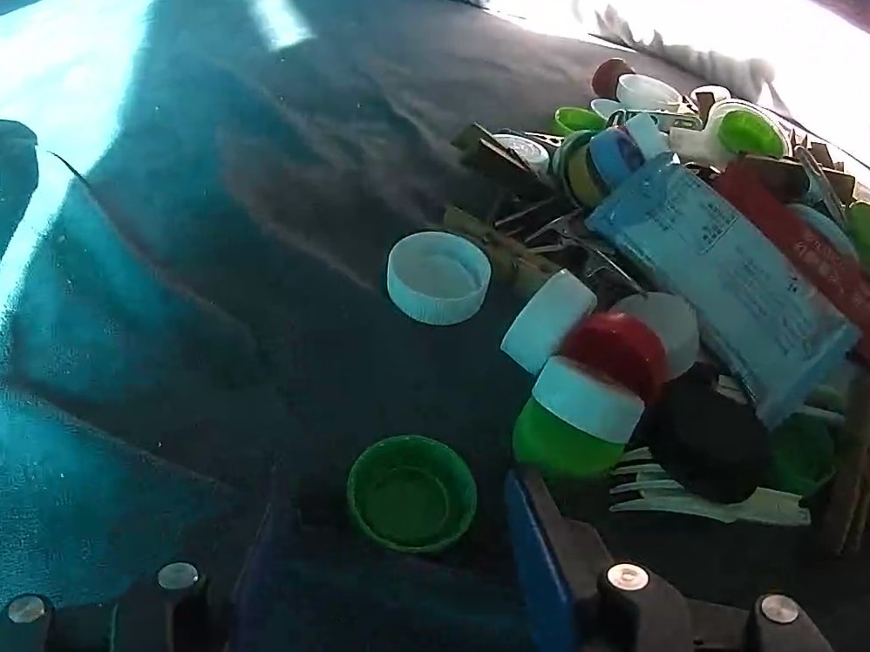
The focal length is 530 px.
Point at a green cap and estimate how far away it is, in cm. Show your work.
Position in the image: (413, 494)
Edges: (346, 495), (477, 495)
Span in the image = 477 − 346 = 131 px
Physical span ≈ 3.0 cm
Depth = focal length × physical span / span in the image = 530 × 3.0 / 131 = 12.1 cm
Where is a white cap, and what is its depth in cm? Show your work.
Position in the image: (439, 276)
Edges: (386, 278), (491, 278)
Span in the image = 491 − 386 = 105 px
Physical span ≈ 3.2 cm
Depth = focal length × physical span / span in the image = 530 × 3.2 / 105 = 16.2 cm
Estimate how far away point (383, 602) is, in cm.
10.1
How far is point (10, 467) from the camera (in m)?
0.111
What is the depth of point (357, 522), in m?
0.113
